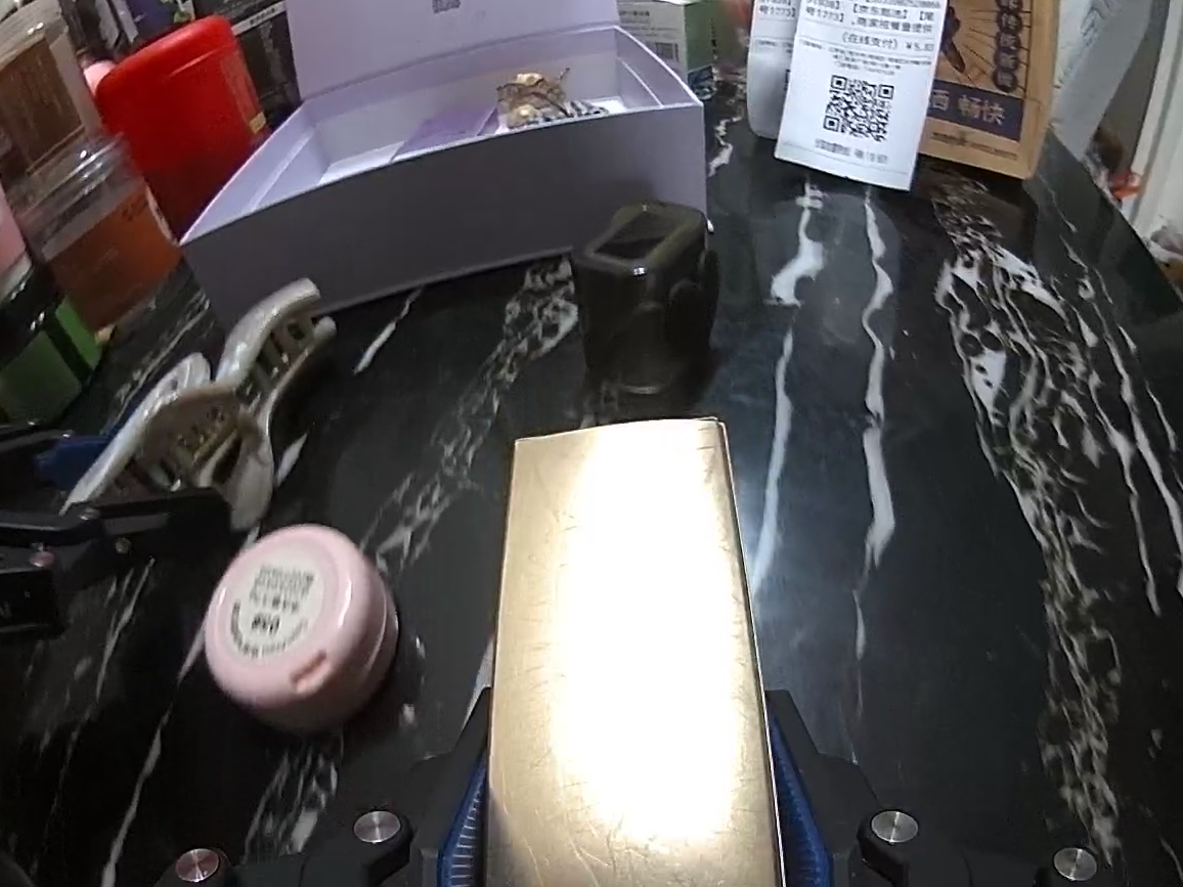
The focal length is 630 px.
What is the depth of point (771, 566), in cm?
15.2
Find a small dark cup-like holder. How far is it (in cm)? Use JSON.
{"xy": [645, 301], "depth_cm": 16.2}
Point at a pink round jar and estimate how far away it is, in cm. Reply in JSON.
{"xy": [297, 633], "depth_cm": 12.6}
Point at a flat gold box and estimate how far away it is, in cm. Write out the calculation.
Pixel: (634, 690)
Edges: (492, 694), (760, 685)
Span in pixels = sqrt((760 - 492)^2 + (694 - 685)^2) = 268 px
Real span ≈ 4.3 cm
Distance from the camera = focal length * real span / span in pixels = 630 * 4.3 / 268 = 10.1 cm
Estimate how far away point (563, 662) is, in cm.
10.2
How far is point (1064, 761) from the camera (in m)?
0.115
